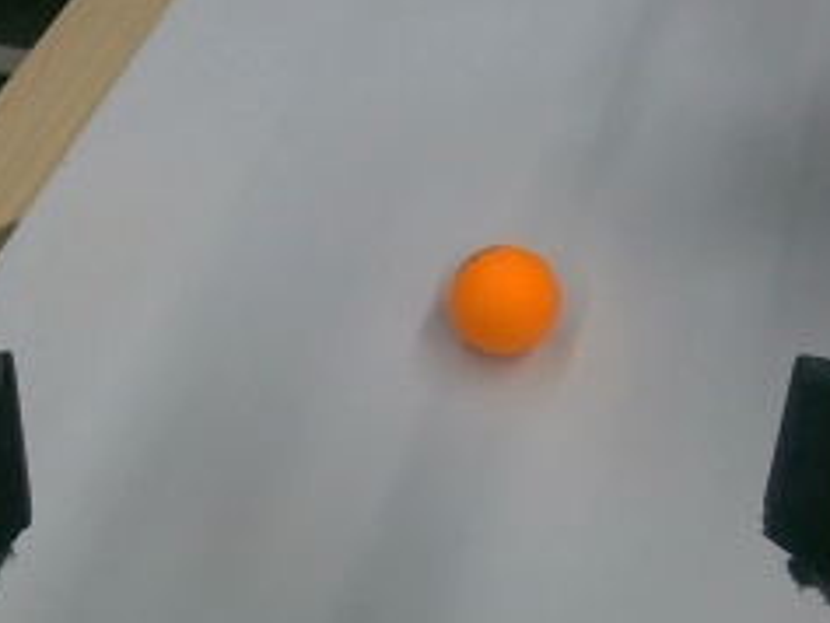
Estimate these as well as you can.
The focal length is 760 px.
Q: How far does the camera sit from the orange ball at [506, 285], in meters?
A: 0.266 m
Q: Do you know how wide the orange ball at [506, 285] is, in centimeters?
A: 3.8 cm
